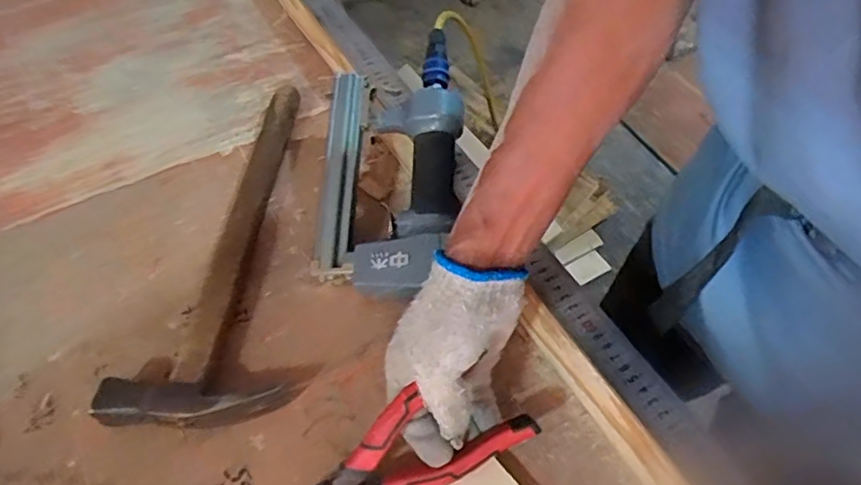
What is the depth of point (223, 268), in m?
0.55
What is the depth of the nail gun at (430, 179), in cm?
54.3
